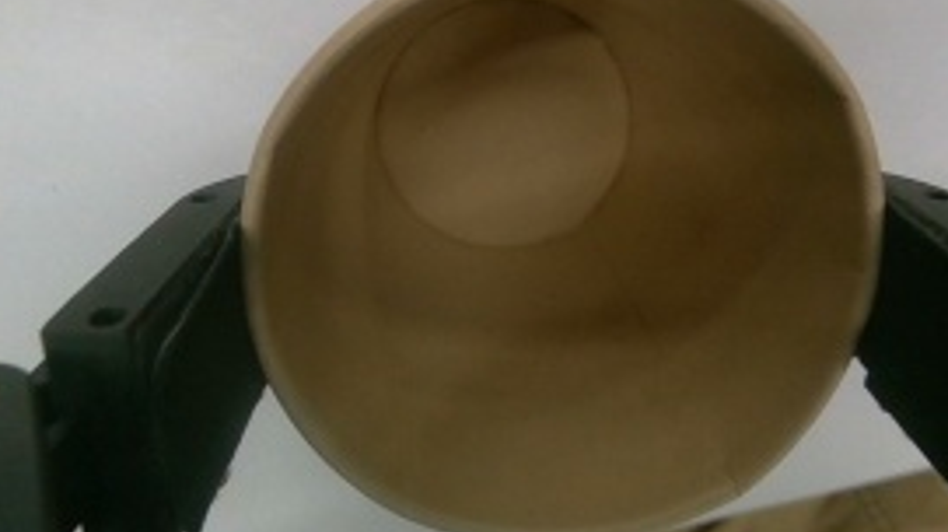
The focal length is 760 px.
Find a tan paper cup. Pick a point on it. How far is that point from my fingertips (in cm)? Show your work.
Where the fingertips would meet: pixel (551, 218), depth ~ 11.4 cm
Tan paper cup: pixel (564, 194), depth ~ 16.6 cm
Ahead = object depth - fingertip depth = 16.6 - 11.4 = 5.2 cm
Right of the fingertips ~ 0.7 cm
Down from the fingertips ~ -0.2 cm
Straight-line distance = sqrt(ahead**2 + right**2 + down**2) = sqrt(5.2**2 + 0.7**2 + (-0.2)**2) = 5.3 cm
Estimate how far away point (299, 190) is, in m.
0.093
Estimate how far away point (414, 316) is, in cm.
12.1
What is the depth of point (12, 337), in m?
0.191
